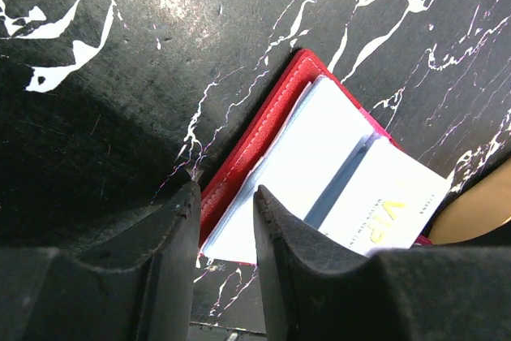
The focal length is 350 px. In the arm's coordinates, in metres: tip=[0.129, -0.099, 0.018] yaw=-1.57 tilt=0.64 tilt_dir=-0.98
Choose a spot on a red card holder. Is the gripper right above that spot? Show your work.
Red card holder: pixel (306, 68)
Going straight down, the gripper lands at: (221, 188)
Error right in the picture ≈ 0.041 m
Error up in the picture ≈ 0.045 m
Picture right, in the arm's axes = (cos(yaw), sin(yaw)) = (cos(-1.57), sin(-1.57)) = (0.001, -1.000)
Picture up, in the arm's axes = (-sin(yaw), cos(yaw)) = (1.000, 0.001)
Move = error right × picture right + error up × picture up = 0.041 × (0.001, -1.000) + 0.045 × (1.000, 0.001) = (0.045, -0.041) m
New position = tip + move = (0.129, -0.099) + (0.045, -0.041) = (0.174, -0.140) m
Distance to move = √(0.045² + (-0.041)²) = 0.061 m
Lined up (within 0.02 m)? 0.061 ≥ 0.02, so no
